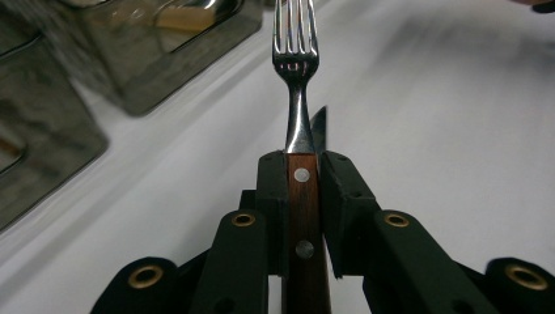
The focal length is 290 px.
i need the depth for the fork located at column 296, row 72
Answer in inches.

4.8 inches

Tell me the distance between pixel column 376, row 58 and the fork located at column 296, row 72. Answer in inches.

6.4 inches

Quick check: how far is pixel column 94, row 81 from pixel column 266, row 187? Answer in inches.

6.5 inches

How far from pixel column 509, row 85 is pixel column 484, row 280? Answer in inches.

10.5 inches

